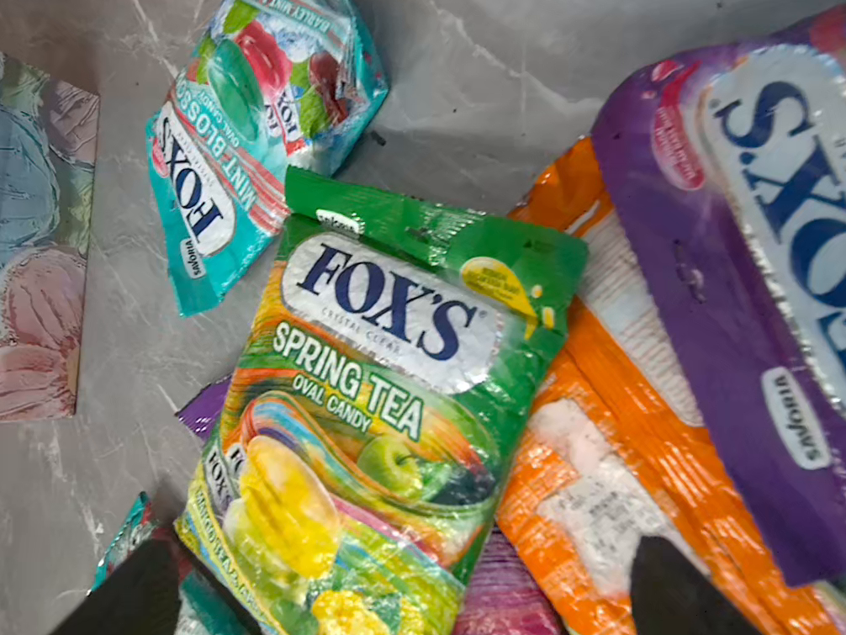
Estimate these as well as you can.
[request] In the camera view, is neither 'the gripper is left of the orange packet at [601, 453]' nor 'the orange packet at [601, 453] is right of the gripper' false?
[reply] Yes.
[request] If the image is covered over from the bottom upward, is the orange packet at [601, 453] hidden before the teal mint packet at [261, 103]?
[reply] Yes.
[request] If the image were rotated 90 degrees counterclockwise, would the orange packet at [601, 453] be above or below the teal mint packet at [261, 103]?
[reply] Above.
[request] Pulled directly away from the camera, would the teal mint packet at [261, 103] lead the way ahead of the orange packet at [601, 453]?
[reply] Yes.
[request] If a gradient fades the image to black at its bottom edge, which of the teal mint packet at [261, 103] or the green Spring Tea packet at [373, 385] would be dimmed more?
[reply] The green Spring Tea packet.
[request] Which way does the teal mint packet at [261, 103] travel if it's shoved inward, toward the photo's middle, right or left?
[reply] Right.
